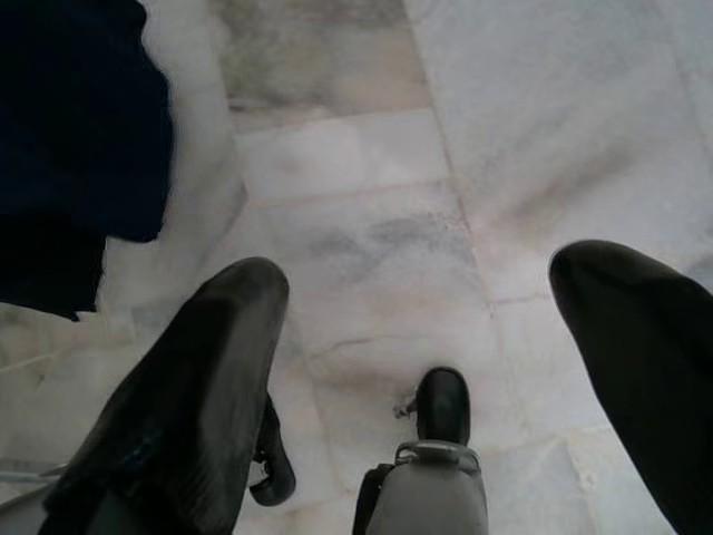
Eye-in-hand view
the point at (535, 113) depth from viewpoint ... 61.3cm
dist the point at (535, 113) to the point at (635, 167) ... 14.9cm
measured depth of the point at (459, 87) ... 62.9cm
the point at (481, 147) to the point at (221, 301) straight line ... 60.1cm
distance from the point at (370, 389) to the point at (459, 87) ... 44.0cm
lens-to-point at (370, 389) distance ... 61.9cm
